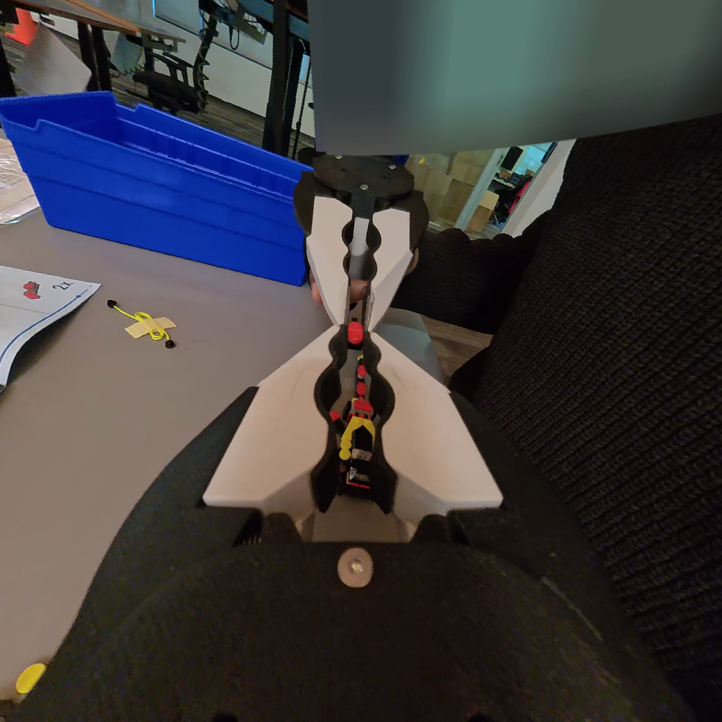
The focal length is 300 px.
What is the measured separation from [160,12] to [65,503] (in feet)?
23.39

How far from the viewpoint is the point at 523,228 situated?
2.68 metres

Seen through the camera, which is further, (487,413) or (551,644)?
(487,413)

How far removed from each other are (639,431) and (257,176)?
0.54 m

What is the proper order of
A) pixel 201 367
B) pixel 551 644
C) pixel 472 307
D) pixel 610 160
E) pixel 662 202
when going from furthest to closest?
pixel 472 307 → pixel 201 367 → pixel 610 160 → pixel 662 202 → pixel 551 644

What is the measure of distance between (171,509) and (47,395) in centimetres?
21.0

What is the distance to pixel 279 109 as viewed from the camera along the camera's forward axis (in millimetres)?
1275

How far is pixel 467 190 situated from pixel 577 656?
15.900ft

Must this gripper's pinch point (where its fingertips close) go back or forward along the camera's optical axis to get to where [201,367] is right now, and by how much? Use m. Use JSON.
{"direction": "forward", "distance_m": 0.101}

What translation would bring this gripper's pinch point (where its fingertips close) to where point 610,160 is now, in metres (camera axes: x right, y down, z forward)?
(0.152, -0.108, 0.032)

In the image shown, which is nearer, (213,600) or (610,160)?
(213,600)

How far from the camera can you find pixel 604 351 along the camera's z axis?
160mm

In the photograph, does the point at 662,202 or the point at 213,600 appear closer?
the point at 213,600

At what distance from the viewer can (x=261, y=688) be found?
1.52 inches

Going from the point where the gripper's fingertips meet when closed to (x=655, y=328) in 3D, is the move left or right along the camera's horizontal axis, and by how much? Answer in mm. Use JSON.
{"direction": "right", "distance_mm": 137}

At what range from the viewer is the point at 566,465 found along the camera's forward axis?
0.16 metres

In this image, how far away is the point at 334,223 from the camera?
0.606ft

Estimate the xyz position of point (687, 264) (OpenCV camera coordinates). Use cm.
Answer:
(14.6, -4.3, 13.5)

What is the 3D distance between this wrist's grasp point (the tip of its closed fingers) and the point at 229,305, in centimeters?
22.6

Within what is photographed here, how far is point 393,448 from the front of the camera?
7.6 cm

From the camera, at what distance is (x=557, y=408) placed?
177 millimetres

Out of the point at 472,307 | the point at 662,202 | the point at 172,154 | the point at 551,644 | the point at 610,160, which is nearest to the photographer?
the point at 551,644

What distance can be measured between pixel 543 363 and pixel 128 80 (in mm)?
5541

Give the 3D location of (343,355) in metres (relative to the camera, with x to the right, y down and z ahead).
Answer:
(-0.007, -0.002, 0.124)

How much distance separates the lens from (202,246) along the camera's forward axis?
34.7 cm

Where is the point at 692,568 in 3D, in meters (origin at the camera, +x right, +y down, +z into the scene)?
(0.123, 0.077, 0.112)

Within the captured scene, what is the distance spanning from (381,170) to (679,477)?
238mm
